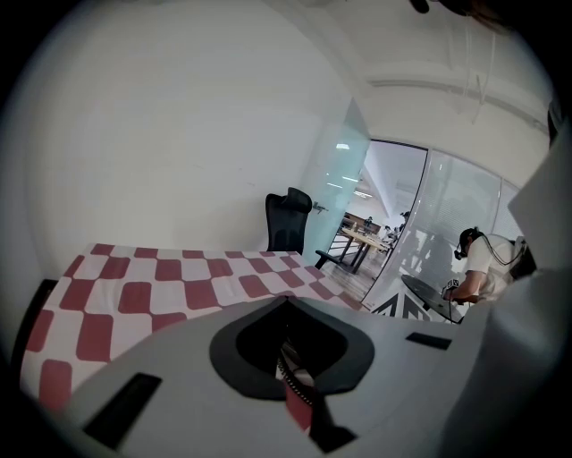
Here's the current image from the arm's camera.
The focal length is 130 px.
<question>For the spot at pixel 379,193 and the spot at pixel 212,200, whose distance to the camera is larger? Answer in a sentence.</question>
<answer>That would be the spot at pixel 379,193.</answer>
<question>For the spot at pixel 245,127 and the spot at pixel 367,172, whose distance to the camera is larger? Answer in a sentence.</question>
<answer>That would be the spot at pixel 367,172.</answer>
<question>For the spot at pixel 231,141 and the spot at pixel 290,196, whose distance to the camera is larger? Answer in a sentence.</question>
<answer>That would be the spot at pixel 290,196.</answer>
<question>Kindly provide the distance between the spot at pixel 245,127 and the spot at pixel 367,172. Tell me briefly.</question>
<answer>Just about 270.4 centimetres.</answer>
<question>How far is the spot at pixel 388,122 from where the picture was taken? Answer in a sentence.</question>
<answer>The spot at pixel 388,122 sits about 140.5 centimetres away.</answer>
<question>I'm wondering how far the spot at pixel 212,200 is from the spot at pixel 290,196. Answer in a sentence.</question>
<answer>I get 56.6 centimetres.</answer>
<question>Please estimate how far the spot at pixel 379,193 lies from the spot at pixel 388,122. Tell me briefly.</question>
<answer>Straight line: 161.8 centimetres.</answer>
